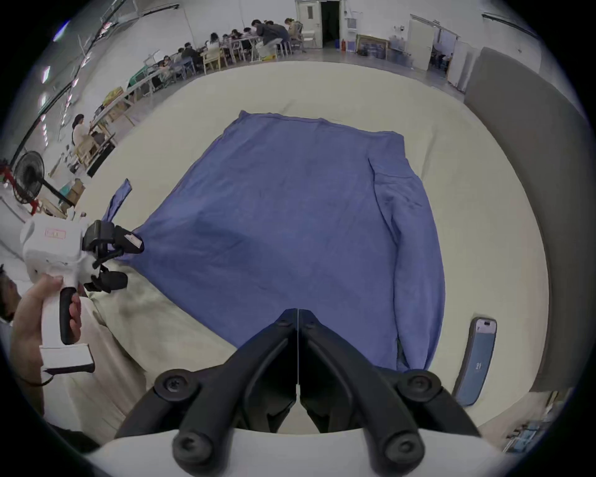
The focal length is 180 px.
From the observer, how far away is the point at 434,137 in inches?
12.92

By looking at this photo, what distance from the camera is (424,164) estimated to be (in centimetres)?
28.4
